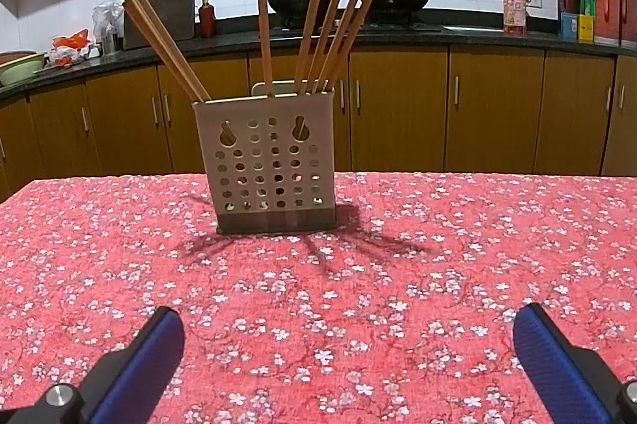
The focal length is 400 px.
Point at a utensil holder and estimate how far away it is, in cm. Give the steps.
Location: (266, 149)
Edge pixels: (204, 162), (333, 153)
Span in the image = √((333 - 204)² + (162 - 153)²) = 129 px
Actual span ≈ 12.8 cm
Depth = focal length × actual span / span in the image = 400 × 12.8 / 129 = 39.7 cm
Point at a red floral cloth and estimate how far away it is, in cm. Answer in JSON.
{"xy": [349, 396], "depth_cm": 23.0}
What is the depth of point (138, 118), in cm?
148.2
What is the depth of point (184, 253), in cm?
37.7
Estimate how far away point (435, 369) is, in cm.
24.6
